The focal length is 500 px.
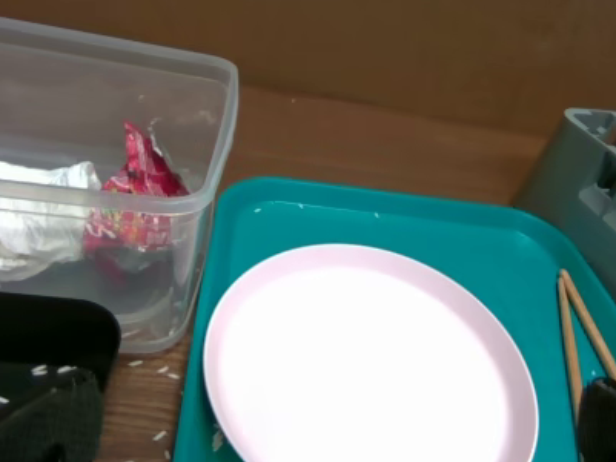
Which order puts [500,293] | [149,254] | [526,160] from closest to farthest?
[149,254], [500,293], [526,160]

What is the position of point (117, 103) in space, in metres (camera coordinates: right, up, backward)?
(-0.138, 0.093, -0.373)

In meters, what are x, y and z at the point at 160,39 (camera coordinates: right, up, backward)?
(-0.166, 0.218, -0.572)

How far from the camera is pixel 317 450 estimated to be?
0.811ft

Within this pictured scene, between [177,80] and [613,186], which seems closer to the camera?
[177,80]

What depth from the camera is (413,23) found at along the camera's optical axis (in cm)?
55.6

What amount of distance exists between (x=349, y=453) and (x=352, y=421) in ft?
0.059

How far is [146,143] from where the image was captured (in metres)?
0.355

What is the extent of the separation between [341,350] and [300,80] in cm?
39.2

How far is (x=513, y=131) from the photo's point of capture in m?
0.639

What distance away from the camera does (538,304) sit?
1.215ft

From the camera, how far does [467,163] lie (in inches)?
21.36

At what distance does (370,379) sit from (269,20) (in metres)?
0.427

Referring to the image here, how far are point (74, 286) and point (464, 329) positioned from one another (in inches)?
9.03

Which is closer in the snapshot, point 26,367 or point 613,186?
point 26,367

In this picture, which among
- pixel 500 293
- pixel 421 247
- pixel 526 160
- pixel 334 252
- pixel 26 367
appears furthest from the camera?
pixel 526 160

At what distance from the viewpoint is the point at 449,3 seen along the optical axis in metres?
0.543

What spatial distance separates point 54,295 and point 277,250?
0.495ft

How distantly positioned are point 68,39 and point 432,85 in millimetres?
409

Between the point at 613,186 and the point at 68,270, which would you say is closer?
the point at 68,270

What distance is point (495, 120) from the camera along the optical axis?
630mm

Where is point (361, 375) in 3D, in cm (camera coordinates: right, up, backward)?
(3.2, -8.3, -28.7)

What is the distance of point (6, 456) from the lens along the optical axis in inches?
2.86
